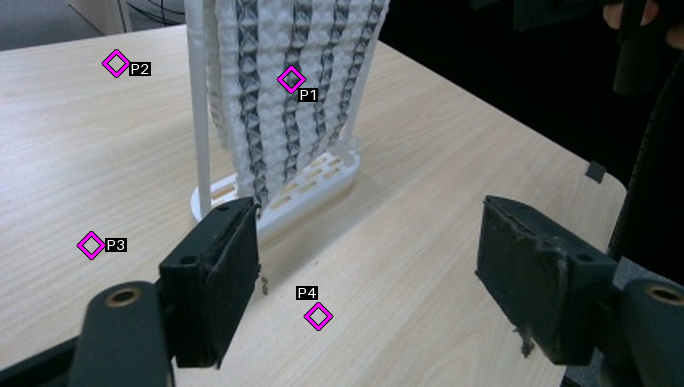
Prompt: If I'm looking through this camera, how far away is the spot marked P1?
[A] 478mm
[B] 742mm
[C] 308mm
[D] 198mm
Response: [D] 198mm

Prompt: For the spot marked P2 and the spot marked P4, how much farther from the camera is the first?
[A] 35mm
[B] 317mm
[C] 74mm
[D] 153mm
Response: [D] 153mm

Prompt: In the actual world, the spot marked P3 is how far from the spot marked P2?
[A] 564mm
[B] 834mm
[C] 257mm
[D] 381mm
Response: [C] 257mm

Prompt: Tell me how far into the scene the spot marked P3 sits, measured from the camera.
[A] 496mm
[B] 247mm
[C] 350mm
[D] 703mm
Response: [B] 247mm

